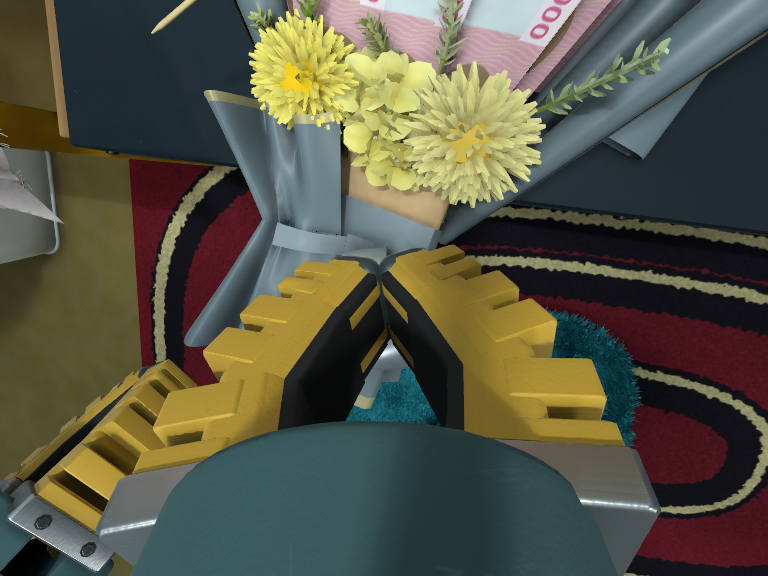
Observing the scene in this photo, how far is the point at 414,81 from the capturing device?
0.596 feet

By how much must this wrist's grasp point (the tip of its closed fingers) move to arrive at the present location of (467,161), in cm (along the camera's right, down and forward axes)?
(4.0, -6.8, 6.4)

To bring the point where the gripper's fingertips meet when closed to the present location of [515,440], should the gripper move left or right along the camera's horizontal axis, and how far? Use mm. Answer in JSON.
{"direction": "right", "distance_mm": 20}

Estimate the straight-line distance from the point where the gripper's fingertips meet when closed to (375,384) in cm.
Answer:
15.4

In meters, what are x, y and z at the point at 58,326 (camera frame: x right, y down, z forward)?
(-0.656, 0.078, 0.763)

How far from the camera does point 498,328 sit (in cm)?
8.0

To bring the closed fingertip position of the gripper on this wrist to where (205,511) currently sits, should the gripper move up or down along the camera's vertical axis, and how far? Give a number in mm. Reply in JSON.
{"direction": "down", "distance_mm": 17}

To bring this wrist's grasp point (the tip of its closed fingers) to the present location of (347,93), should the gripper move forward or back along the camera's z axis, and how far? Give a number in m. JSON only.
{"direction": "forward", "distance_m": 0.069}

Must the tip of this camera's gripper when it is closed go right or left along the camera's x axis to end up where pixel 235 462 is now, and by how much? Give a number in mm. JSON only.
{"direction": "left", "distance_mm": 18}

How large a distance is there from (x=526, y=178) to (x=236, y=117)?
0.504 ft

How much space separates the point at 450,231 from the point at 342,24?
4.79 inches

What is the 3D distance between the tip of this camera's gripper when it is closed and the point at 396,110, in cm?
11.3

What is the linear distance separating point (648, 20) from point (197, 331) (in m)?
0.299

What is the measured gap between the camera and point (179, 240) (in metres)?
0.659

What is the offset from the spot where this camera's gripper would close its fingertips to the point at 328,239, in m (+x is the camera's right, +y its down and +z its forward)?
(-0.034, -0.037, 0.112)

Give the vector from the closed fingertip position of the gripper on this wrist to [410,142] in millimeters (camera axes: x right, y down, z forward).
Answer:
(13, -79, 69)

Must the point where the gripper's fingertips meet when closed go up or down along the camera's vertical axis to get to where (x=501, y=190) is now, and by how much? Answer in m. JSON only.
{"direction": "up", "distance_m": 0.058}

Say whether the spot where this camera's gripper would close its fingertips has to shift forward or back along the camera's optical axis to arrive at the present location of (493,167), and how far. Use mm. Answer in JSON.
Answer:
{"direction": "forward", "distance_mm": 62}

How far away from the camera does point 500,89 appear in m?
0.175

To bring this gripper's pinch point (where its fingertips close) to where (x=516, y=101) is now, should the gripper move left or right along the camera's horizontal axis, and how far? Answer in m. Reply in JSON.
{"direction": "right", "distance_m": 0.060}
